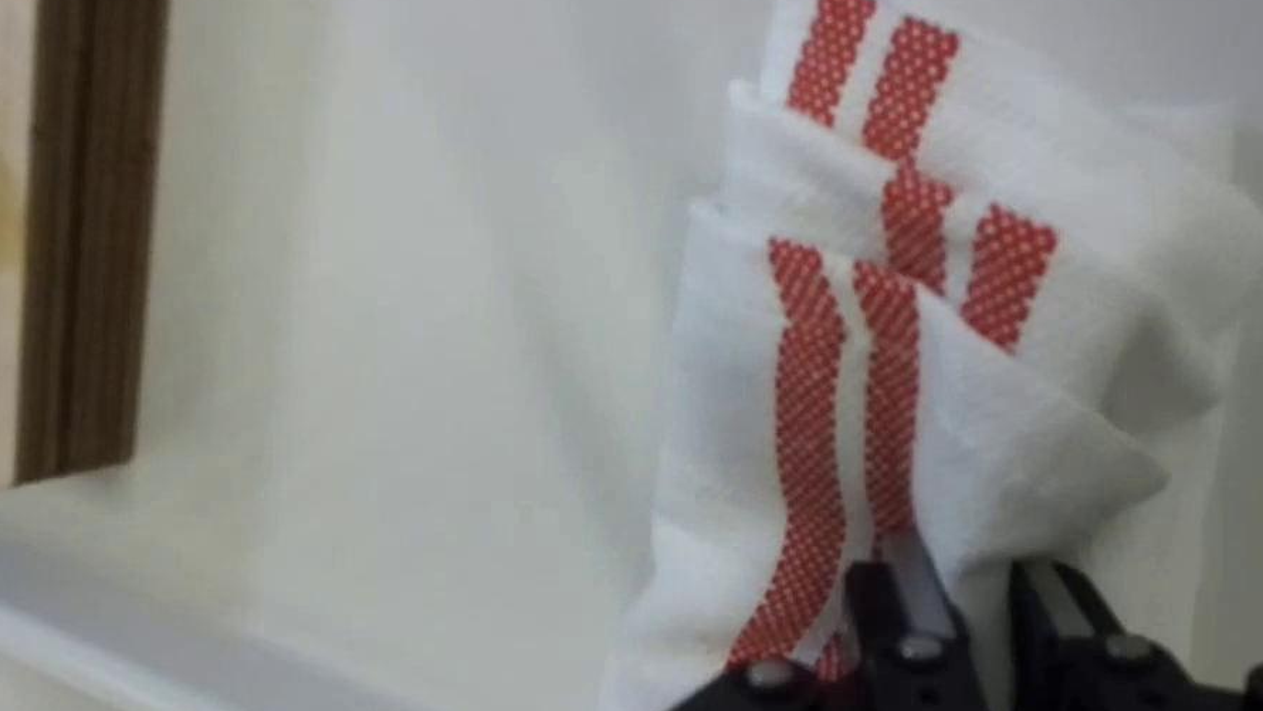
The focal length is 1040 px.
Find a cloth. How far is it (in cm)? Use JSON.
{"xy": [974, 264], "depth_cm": 14.3}
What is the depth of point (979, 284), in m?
0.143
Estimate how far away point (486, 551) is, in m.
0.226
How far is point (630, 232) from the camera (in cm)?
20.0
